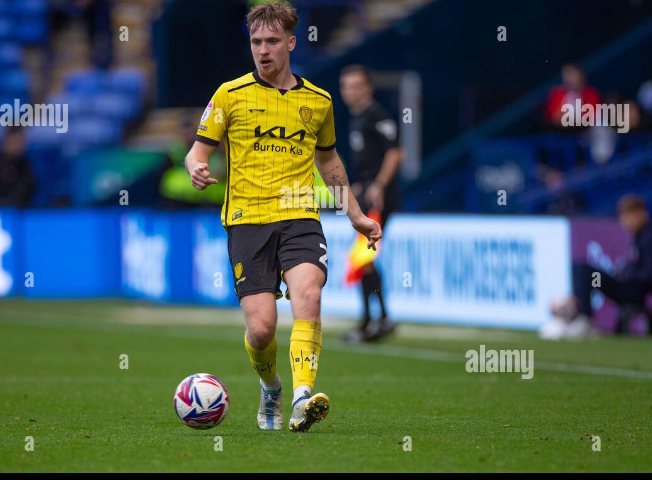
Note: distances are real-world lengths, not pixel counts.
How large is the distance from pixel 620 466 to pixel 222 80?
18.2 m

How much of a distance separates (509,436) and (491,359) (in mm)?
4494

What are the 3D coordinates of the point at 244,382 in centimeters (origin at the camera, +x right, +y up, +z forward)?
(-59, -102, 1067)

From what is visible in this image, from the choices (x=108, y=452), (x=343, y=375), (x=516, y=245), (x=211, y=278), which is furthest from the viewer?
(x=211, y=278)

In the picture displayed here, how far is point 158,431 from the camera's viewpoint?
7.88 m

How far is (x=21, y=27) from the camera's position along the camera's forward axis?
26.5 meters

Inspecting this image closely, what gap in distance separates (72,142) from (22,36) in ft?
8.69

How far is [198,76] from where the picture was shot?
960 inches

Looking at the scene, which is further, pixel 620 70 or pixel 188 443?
pixel 620 70

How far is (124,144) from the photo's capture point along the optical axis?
25.4m

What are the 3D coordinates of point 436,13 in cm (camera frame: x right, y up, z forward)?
(163, 335, 2205)

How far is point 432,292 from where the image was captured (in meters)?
16.1

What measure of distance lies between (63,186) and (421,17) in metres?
6.33

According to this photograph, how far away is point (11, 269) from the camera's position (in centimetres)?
2050

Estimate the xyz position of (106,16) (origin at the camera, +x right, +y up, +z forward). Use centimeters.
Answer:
(-377, 383, 2547)

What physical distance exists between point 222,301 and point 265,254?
1146cm

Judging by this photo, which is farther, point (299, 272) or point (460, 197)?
point (460, 197)

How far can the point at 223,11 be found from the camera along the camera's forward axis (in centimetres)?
2430

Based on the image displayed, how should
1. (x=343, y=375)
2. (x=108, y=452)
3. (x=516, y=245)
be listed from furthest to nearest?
(x=516, y=245) → (x=343, y=375) → (x=108, y=452)

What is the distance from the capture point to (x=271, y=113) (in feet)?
25.0

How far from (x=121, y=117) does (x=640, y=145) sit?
998 cm

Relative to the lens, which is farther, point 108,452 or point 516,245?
point 516,245

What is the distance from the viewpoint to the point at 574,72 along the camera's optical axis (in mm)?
19338
